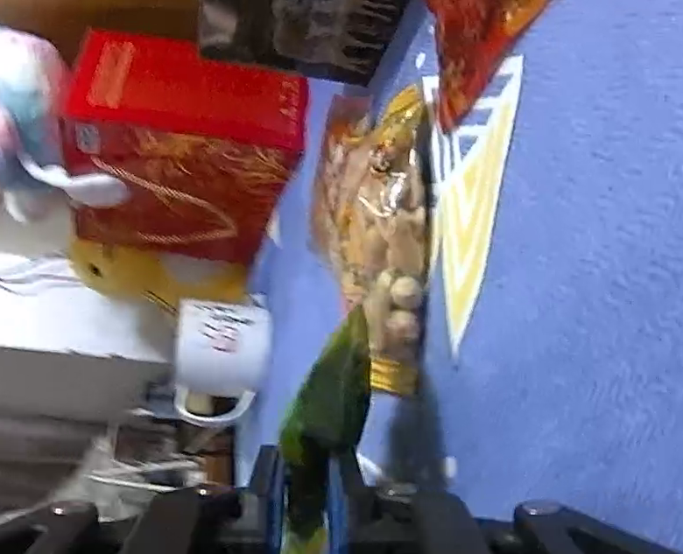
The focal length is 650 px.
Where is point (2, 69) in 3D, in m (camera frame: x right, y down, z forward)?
(-0.278, -0.176, 0.467)

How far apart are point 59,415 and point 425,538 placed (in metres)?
1.218

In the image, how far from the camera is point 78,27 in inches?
21.15

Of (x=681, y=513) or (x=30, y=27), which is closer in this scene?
(x=681, y=513)

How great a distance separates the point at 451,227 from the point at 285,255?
0.309 metres

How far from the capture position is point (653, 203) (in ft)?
0.325

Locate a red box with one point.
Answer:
[179,138]

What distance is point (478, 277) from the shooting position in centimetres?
16.5

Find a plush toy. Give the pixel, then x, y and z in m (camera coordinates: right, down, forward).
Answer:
[3, 113], at (-0.268, -0.134, 0.459)

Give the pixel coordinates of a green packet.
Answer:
(320, 435)

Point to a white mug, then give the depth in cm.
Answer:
(224, 347), 55.7 cm

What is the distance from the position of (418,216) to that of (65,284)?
2.715 feet

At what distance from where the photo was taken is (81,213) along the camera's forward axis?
0.595m

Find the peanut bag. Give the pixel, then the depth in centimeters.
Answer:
(381, 207), 21.2 centimeters

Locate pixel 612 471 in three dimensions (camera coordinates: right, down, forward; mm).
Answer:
(48, 33, 103)

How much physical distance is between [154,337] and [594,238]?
33.98 inches

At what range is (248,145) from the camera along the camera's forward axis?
19.97 inches

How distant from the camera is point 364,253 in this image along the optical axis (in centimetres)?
22.1

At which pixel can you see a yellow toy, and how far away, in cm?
(127, 269), 68.3 cm

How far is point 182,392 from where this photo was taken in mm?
561

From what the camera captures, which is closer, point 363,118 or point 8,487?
point 363,118

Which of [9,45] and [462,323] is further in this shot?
[9,45]

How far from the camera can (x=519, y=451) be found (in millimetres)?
135
